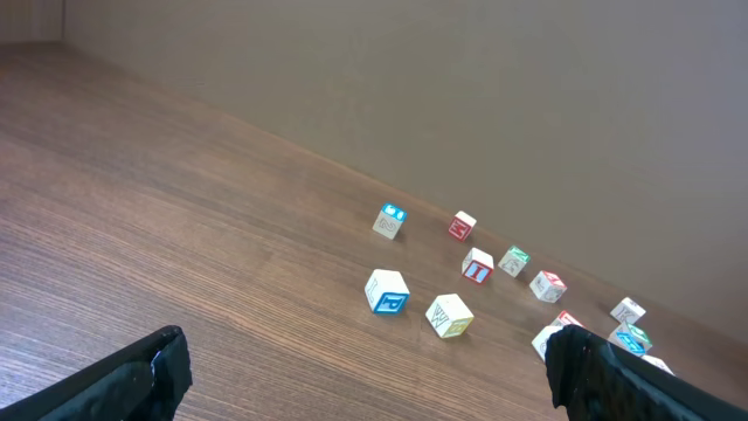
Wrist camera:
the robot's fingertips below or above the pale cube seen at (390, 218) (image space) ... below
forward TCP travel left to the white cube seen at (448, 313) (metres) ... 0.21
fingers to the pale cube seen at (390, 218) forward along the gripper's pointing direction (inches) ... 14
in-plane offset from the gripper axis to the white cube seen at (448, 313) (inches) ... right: 3, then down: 7
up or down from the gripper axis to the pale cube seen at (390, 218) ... down
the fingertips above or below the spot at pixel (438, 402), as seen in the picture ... above
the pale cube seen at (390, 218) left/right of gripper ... right
